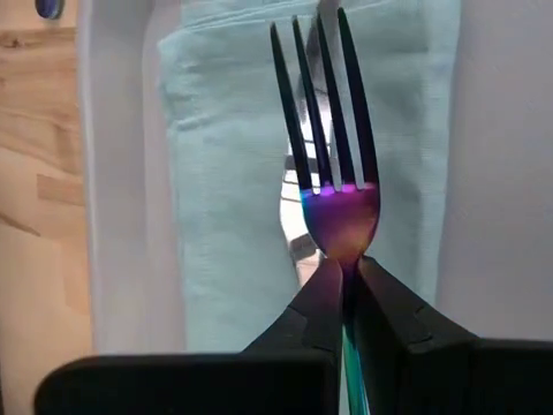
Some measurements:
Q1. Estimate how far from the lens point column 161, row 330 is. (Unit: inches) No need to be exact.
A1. I'd estimate 8 in.

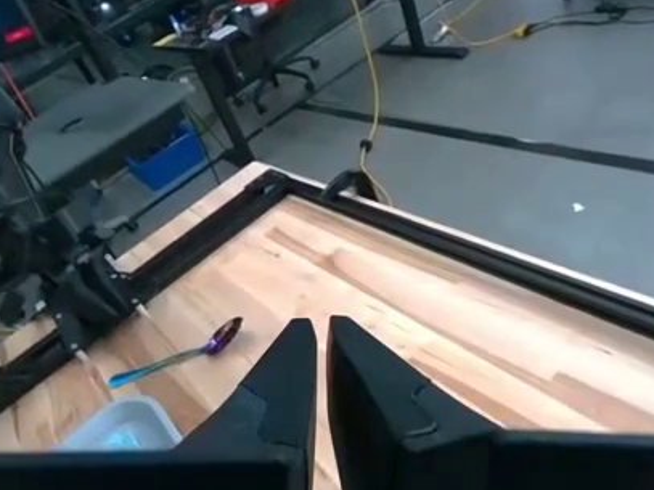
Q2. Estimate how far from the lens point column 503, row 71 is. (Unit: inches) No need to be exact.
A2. I'd estimate 114 in.

